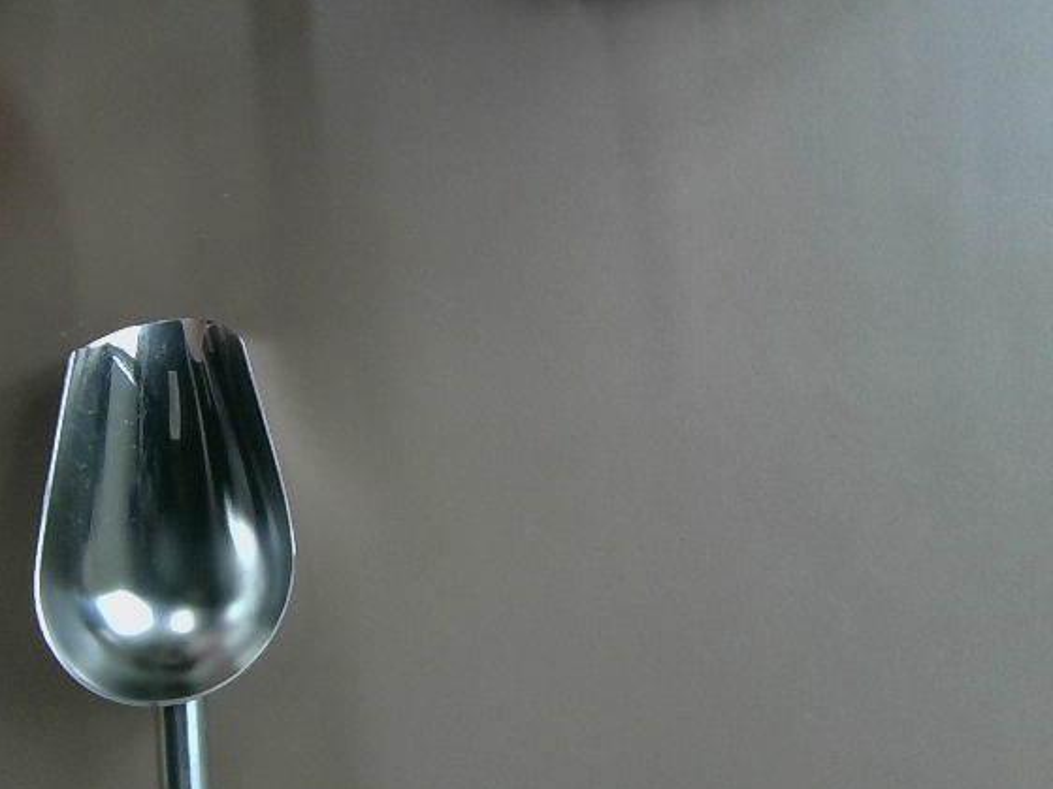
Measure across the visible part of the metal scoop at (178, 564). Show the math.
Real span ≈ 9.7 cm
Opposite edges: (38, 545), (291, 580)
Span in the image = √((291 - 38)² + (580 - 545)²) = 255 px
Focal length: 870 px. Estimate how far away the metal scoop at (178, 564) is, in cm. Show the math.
Distance from the camera = focal length · real span / span in the image = 870 · 9.7 / 255 = 33.1 cm
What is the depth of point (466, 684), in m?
0.362
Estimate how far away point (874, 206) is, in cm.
37.0
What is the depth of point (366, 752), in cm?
36.1
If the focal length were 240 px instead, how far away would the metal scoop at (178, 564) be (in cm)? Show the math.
Distance from the camera = focal length · real span / span in the image = 240 · 9.7 / 255 = 9.1 cm
